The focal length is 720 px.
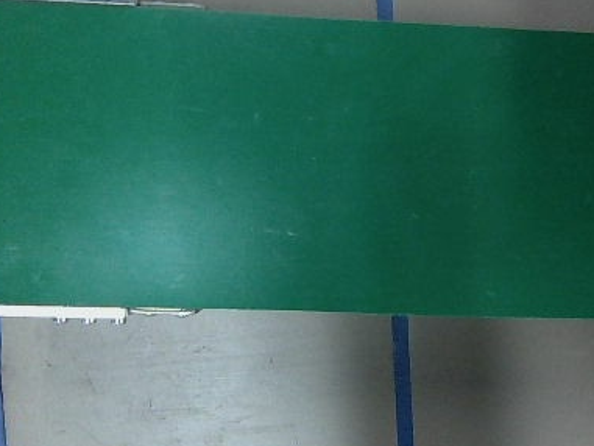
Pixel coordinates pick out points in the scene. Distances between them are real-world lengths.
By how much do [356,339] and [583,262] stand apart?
5.71 inches

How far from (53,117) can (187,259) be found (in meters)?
0.096

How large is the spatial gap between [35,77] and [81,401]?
0.634 feet

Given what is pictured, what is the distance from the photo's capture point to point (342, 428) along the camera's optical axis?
44.1 cm

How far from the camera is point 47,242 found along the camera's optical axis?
374 mm

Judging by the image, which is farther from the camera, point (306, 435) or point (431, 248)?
point (306, 435)

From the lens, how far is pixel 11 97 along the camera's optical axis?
0.374 meters

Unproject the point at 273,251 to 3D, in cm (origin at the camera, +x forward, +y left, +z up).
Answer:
(37.1, 1.1, -1.5)

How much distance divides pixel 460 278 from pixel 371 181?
0.224ft

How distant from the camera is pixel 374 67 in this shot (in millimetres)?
370

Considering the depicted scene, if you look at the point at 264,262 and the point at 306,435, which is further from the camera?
the point at 306,435

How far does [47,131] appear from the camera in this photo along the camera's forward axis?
14.74 inches

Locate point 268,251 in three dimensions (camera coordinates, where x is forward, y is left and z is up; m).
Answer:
(0.371, 0.014, -0.015)

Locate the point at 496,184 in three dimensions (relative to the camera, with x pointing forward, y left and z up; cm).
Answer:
(36.8, -10.4, 2.0)

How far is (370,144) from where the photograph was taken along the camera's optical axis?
1.215 feet

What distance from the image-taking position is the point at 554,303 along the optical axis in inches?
14.39

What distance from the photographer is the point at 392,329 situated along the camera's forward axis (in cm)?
43.8

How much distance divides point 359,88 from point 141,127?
0.112 metres

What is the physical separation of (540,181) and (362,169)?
94mm

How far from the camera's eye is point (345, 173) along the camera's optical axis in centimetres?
37.1

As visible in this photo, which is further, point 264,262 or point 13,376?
point 13,376
